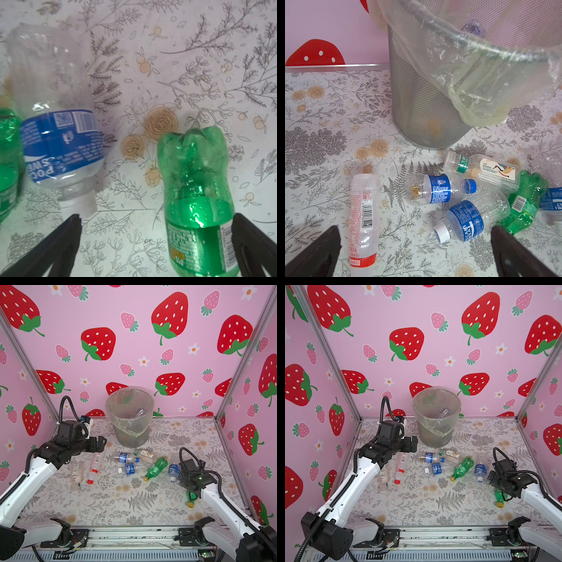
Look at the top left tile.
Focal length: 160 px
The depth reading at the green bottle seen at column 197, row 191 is 0.12 meters.
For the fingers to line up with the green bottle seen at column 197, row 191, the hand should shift 0.03 meters to the right.
